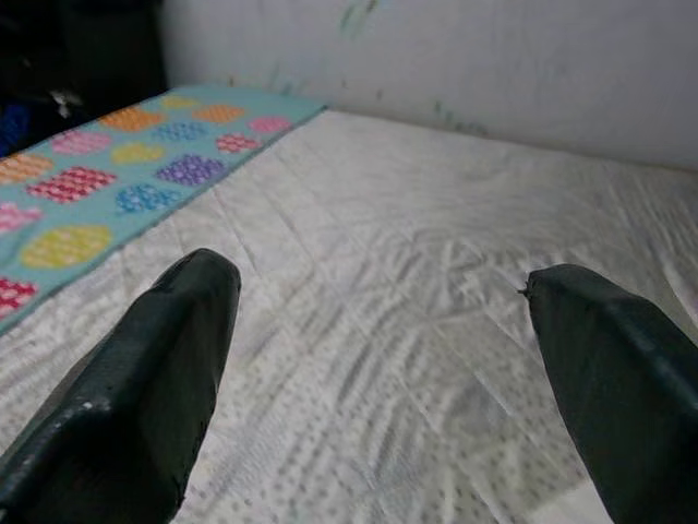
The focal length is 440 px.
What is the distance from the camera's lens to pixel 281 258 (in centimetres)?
75.6

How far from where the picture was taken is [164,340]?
0.065m

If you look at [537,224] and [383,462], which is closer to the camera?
[383,462]

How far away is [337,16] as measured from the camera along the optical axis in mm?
1291

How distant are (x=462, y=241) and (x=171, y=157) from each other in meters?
0.688

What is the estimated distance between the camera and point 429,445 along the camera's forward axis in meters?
0.488

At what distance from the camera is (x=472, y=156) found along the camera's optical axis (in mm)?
1172

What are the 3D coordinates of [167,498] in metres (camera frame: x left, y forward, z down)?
(0.027, 0.069, 0.036)

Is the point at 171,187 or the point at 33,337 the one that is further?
the point at 171,187

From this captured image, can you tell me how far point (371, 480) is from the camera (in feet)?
1.485

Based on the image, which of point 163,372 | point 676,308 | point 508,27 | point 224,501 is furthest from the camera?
point 508,27

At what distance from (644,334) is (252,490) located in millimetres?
447

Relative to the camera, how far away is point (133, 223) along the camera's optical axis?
0.819 m

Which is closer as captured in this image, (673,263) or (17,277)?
(17,277)

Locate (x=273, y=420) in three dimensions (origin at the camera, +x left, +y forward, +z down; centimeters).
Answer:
(8.1, 50.1, 17.9)

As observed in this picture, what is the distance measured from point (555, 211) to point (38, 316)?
948 mm

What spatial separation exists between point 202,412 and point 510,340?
61.3cm

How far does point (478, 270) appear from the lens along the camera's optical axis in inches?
29.99

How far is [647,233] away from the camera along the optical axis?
35.50 inches

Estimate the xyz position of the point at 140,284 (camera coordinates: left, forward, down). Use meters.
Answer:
(0.313, 0.685, 0.037)

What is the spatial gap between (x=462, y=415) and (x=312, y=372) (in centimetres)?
18.6

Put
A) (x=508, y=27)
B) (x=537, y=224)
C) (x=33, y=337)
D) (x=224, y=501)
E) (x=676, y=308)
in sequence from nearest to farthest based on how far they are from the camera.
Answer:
(x=224, y=501) → (x=33, y=337) → (x=676, y=308) → (x=537, y=224) → (x=508, y=27)

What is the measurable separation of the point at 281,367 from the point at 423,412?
0.181 meters
